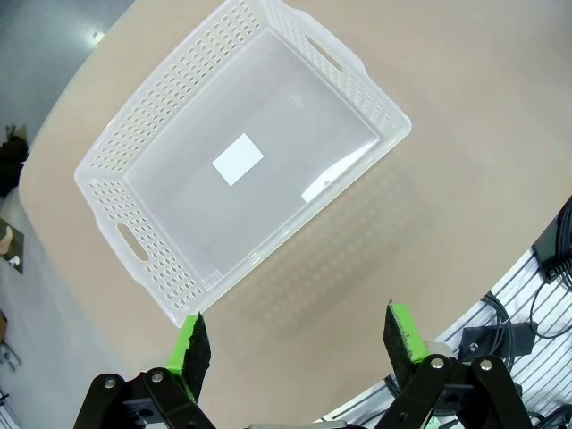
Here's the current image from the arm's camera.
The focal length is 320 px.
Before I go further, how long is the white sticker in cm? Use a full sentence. The maximum extent of the white sticker is roughly 4.9 cm.
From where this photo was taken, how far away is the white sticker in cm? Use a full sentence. In this image, the depth of the white sticker is roughly 34.7 cm.
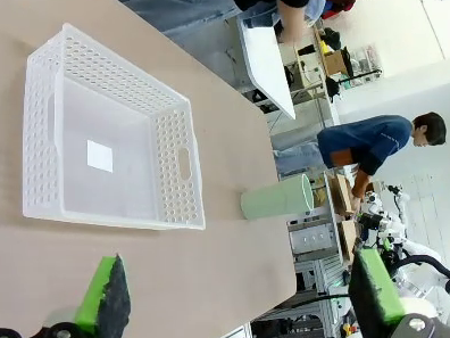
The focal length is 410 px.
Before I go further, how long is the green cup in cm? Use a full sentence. The maximum extent of the green cup is roughly 16.7 cm.
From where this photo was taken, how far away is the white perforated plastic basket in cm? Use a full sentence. In this image, the depth of the white perforated plastic basket is roughly 55.8 cm.
